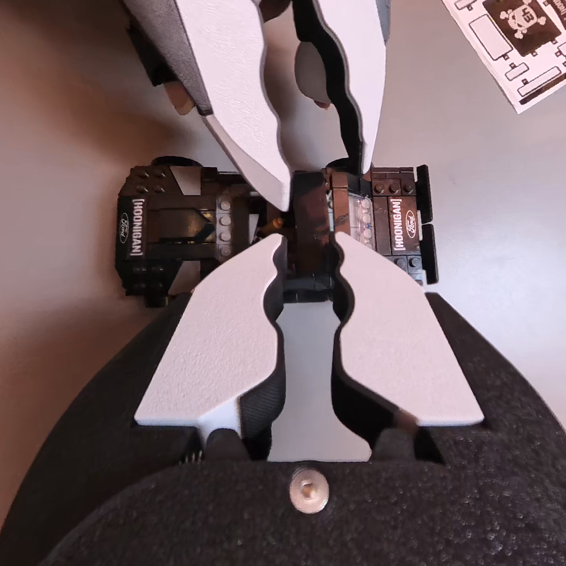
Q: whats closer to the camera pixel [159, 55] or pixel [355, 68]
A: Pixel [159, 55]
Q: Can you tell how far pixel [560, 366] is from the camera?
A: 19.0 centimetres
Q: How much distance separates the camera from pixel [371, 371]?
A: 7.2 centimetres
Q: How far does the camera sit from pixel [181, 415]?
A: 6.8 centimetres
